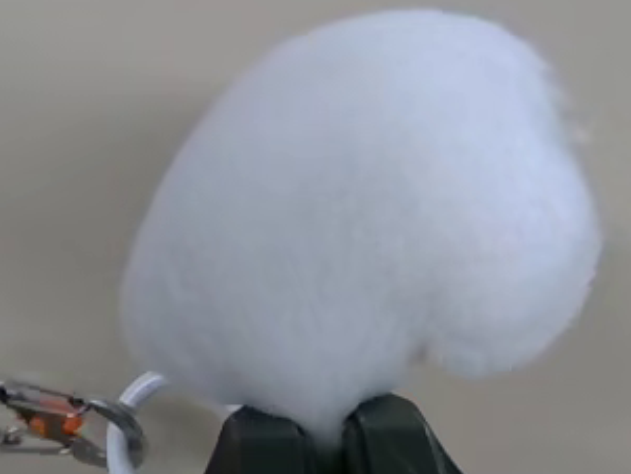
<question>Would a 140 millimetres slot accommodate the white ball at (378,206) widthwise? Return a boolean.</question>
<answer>True</answer>
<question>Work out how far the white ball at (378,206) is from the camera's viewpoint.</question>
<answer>87 millimetres</answer>
